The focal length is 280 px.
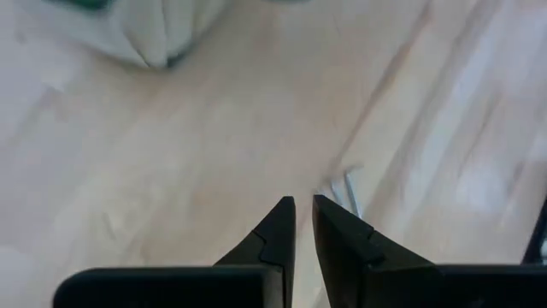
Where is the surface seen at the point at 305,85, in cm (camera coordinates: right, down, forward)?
(2.4, -5.7, 22.3)

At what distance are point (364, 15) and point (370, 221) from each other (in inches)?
7.11

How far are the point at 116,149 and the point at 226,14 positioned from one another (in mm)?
126

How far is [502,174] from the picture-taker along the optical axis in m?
0.282

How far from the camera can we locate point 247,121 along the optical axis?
0.207m

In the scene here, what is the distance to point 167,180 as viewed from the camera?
188mm

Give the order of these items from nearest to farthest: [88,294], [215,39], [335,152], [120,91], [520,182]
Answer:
[88,294]
[120,91]
[215,39]
[335,152]
[520,182]

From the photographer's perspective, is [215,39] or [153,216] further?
[215,39]

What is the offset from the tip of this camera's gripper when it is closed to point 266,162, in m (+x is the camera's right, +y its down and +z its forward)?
(-0.017, -0.015, 0.100)

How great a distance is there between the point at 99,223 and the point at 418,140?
0.859ft

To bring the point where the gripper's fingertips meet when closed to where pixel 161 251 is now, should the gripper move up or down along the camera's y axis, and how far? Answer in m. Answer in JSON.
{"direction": "down", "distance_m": 0.044}

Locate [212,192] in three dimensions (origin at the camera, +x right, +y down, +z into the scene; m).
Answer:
(-0.045, 0.025, 0.196)

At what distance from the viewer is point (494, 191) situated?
27.7 centimetres

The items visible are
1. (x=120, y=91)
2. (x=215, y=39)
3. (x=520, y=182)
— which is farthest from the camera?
(x=520, y=182)

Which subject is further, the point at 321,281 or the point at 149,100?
the point at 321,281

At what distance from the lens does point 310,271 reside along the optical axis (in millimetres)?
214

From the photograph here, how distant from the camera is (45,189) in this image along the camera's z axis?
0.547 ft

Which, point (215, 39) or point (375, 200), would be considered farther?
point (375, 200)

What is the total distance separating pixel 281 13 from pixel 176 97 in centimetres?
10.9

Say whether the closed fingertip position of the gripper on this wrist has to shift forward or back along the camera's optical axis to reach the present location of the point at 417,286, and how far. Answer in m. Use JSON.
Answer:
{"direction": "back", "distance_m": 0.069}

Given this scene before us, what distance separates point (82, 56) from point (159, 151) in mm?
78

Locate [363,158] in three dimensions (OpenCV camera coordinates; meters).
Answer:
(0.075, 0.002, 0.235)

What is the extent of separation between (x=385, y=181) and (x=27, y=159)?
0.257m

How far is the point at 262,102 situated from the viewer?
21.2 cm

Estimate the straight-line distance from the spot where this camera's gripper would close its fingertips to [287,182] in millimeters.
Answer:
103

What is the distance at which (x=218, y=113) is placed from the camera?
201 mm

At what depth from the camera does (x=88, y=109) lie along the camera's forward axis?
17.7 cm
